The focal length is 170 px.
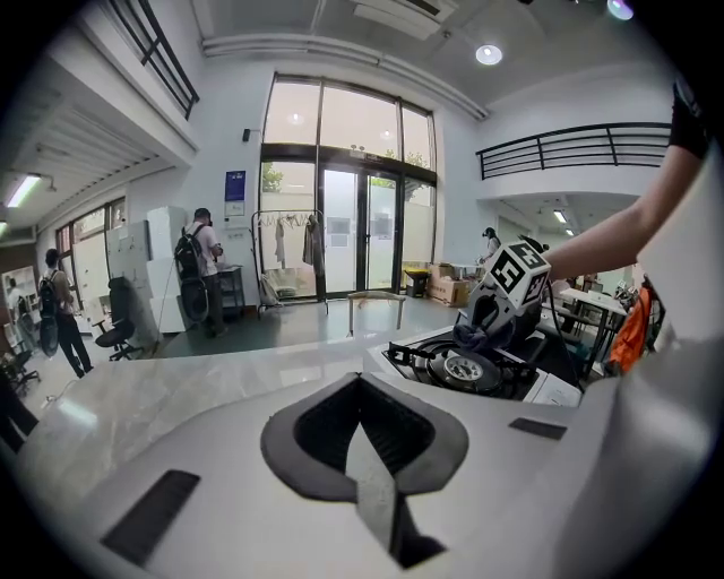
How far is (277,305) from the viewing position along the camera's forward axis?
266.4cm

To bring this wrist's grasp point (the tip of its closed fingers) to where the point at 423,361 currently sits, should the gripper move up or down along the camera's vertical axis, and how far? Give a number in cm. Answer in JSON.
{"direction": "down", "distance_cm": 7.0}

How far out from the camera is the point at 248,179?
190.3 cm

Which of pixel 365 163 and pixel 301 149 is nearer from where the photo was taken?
pixel 301 149

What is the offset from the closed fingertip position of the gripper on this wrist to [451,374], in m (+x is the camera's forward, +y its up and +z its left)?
(0.130, -0.082, -0.145)

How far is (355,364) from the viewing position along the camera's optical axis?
1.299 ft

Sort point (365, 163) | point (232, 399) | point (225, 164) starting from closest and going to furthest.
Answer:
1. point (232, 399)
2. point (225, 164)
3. point (365, 163)

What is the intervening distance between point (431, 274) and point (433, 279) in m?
0.131

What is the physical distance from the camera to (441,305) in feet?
9.513

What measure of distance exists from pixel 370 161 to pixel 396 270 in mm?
2122

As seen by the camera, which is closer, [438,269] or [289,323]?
[289,323]

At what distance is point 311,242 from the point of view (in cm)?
229.4

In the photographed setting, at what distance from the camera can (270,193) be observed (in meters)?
2.310

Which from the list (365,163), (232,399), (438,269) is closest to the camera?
(232,399)

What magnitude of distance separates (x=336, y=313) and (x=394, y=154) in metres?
3.148

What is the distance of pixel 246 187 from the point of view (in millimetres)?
1925

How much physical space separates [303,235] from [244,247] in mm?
904

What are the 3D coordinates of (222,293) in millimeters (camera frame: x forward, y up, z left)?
(1870, -27, 1727)

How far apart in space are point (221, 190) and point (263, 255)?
114.4cm

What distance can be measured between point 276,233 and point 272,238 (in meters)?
0.449

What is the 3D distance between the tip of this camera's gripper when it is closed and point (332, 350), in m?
0.369

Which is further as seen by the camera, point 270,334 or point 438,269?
point 438,269

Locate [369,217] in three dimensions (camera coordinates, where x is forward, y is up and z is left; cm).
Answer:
(293.8, 133.1, -22.3)

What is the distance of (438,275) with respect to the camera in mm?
3065

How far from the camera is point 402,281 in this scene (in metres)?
3.498

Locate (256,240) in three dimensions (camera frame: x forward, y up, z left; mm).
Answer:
(2214, 739, 1452)

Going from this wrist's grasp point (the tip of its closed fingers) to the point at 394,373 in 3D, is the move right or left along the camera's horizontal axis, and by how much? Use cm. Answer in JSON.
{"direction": "right", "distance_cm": 5.1}
